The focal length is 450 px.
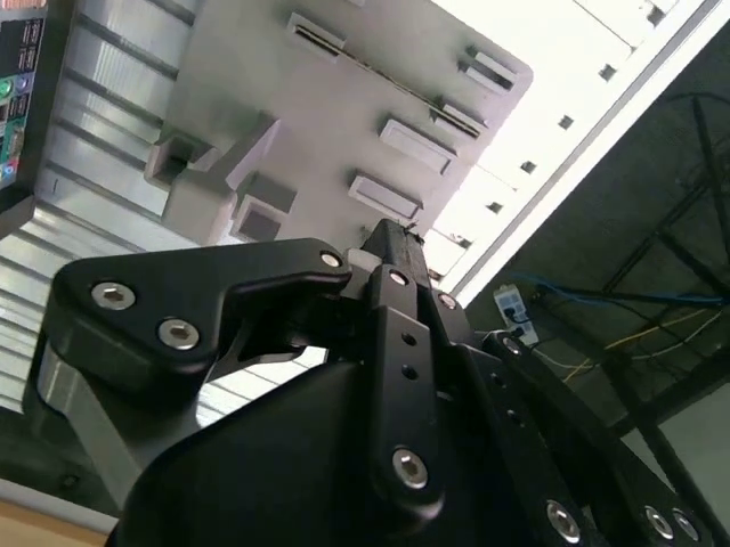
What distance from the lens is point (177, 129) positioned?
0.334 metres

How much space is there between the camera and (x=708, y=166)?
3.574ft

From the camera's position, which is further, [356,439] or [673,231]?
[673,231]

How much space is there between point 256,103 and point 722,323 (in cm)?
159.5

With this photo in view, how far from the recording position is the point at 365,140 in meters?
0.332

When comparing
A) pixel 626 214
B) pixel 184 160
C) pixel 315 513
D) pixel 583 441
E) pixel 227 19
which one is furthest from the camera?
pixel 626 214

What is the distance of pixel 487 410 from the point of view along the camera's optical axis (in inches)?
3.29

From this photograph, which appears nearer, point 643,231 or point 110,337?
point 110,337

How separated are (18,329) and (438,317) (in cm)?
49.8

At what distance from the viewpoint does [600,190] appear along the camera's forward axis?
119.5 centimetres

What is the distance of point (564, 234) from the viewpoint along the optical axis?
1267mm

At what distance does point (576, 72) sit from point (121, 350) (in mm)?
339

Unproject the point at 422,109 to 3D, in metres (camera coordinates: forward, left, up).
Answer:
(0.318, -0.042, 0.114)

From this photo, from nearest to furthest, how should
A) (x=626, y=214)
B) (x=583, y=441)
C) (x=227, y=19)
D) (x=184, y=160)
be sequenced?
(x=583, y=441) < (x=227, y=19) < (x=184, y=160) < (x=626, y=214)

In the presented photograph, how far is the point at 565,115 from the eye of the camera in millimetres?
325

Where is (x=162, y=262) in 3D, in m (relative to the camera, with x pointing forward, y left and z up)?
(0.084, 0.037, 0.002)

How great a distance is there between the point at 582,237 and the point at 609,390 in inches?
24.98

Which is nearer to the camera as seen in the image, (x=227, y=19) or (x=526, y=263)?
(x=227, y=19)

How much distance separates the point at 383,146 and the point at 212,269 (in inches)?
10.40

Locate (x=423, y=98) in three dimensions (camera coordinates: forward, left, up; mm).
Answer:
(313, -42, 120)

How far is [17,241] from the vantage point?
39.8 cm

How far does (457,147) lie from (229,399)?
355mm

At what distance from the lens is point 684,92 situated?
106.6cm
